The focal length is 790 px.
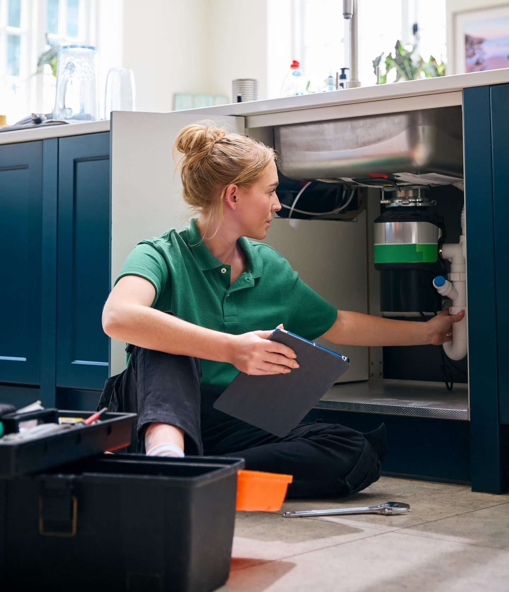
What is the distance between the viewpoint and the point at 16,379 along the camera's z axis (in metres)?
2.32

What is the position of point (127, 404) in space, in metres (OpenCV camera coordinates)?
(-0.23, 0.20, 1.46)

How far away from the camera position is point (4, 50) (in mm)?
5438

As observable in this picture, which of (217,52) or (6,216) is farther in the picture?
(217,52)

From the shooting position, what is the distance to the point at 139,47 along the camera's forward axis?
6160 mm

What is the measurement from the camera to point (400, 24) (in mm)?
5812

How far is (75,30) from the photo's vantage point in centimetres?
580

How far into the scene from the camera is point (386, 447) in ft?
5.45

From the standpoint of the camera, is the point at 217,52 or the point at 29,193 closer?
the point at 29,193

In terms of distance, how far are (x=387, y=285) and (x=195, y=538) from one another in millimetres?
1186

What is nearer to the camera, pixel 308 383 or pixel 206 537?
pixel 206 537

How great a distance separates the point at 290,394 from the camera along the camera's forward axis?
1460 millimetres

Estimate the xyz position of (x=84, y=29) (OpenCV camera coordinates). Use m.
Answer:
(-1.26, -1.98, 5.86)

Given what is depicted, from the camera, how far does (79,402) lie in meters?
2.19

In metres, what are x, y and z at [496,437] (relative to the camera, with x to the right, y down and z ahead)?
(0.49, 0.29, 1.61)

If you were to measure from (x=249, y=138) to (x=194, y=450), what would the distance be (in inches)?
27.6

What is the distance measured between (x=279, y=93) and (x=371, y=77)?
805 millimetres

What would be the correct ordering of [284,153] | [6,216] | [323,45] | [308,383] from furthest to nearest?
[323,45]
[6,216]
[284,153]
[308,383]

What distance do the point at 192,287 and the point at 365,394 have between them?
0.65 metres

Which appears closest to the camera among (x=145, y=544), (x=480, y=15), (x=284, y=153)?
(x=145, y=544)

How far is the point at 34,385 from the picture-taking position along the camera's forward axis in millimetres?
2295

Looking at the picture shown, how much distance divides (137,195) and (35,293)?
584 millimetres

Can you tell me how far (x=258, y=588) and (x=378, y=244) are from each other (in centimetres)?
114
